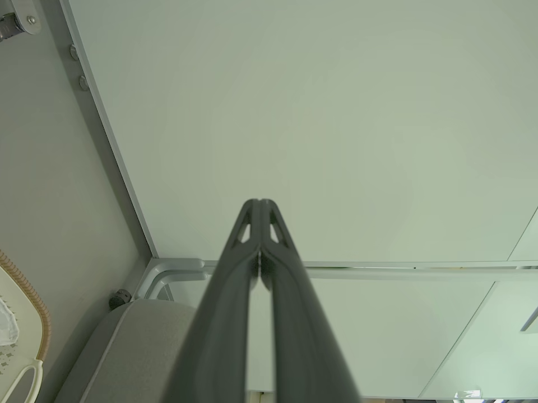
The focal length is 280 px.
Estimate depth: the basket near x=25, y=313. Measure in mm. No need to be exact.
382
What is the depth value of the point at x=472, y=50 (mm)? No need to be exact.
530
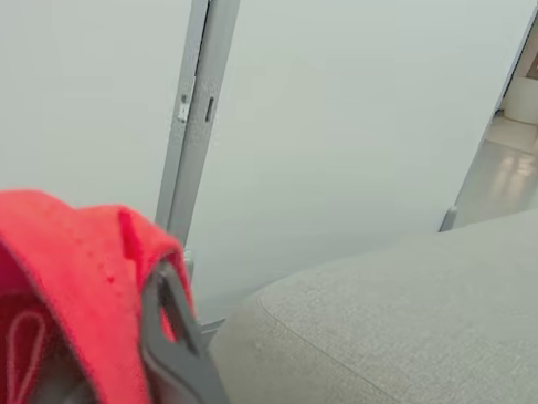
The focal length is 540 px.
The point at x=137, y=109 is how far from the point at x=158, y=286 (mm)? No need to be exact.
651
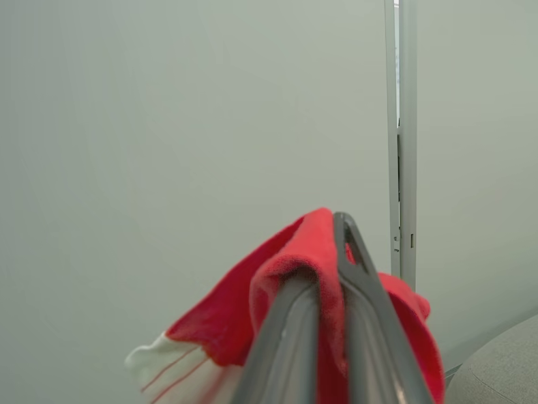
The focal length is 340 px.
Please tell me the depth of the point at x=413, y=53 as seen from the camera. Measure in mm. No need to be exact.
691
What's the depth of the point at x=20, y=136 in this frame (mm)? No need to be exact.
473
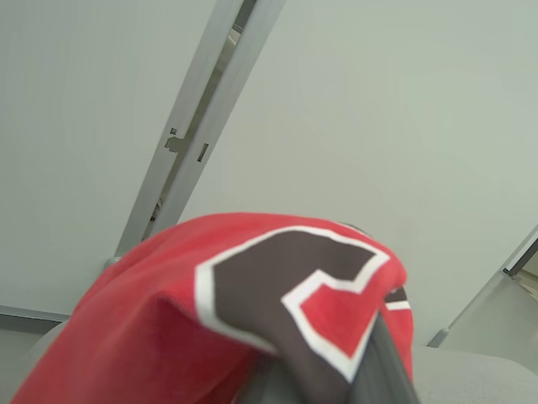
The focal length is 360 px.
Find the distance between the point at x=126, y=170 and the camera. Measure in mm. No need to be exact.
634
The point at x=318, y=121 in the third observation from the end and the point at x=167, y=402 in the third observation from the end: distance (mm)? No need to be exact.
969
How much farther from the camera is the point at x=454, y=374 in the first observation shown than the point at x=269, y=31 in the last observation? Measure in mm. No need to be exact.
697
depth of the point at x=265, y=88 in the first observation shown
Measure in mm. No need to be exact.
594
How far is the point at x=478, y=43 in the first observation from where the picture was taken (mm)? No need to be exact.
522
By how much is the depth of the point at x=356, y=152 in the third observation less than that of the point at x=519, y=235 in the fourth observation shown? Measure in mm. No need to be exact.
310
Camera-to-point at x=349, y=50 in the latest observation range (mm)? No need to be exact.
611
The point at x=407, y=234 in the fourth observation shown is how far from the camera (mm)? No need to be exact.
868
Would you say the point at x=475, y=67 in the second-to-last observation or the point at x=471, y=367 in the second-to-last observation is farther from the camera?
point at x=475, y=67 in the second-to-last observation
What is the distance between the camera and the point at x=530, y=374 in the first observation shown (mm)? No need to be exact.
1252
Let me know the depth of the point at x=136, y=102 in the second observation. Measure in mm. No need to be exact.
704
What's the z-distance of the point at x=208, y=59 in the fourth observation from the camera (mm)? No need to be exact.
580
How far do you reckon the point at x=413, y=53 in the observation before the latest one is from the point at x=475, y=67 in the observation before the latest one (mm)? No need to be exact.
209
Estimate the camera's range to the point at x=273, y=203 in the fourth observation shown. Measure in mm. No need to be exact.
730
